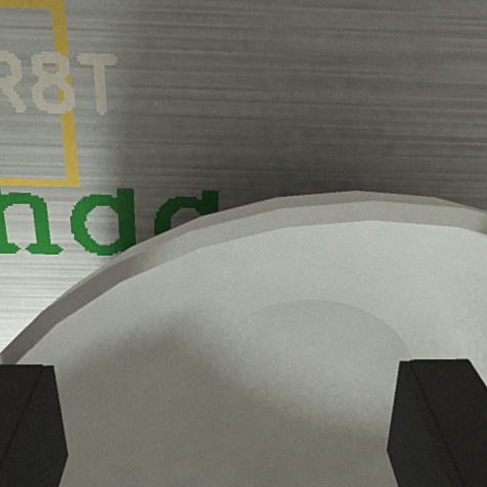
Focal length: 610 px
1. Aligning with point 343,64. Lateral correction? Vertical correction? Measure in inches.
right 1.0 / up 1.7
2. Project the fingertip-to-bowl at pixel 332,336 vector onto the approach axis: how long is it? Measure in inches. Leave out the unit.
2.1
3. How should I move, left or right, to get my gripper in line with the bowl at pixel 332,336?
right
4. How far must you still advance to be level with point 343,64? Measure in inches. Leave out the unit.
2.3
